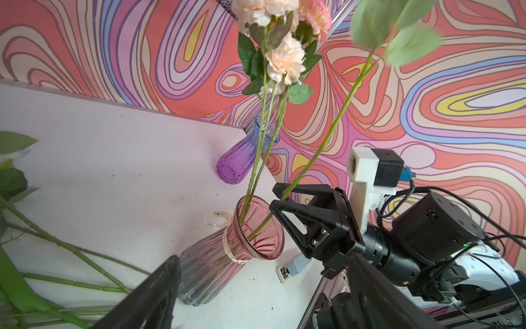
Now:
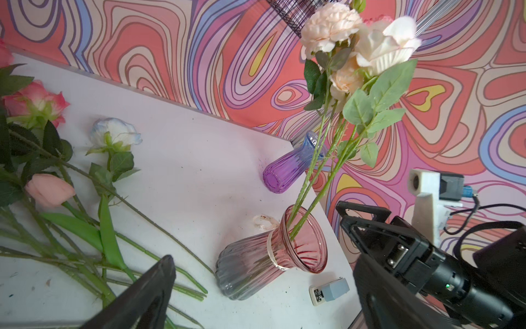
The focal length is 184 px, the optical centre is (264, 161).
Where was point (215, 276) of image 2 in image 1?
hidden
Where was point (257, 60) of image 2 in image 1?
[191, 42]
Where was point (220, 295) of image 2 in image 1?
[182, 305]
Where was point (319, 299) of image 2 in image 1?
[286, 276]
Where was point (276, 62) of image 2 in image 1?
[214, 44]
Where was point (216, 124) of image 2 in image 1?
[153, 119]
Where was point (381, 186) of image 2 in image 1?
[329, 160]
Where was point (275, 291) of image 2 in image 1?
[242, 282]
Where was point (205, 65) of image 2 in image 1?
[126, 50]
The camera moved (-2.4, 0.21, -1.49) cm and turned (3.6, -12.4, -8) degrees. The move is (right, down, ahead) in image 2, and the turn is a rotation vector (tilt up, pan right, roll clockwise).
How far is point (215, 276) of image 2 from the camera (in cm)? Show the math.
Match in image 1: hidden, so can't triangulate
Depth by eye ~ 37.8 cm
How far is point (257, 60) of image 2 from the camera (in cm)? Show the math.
Match in image 1: (191, 42)
Lens distortion: small, but non-square pixels can throw off triangulation
Depth by eye ~ 60.9 cm
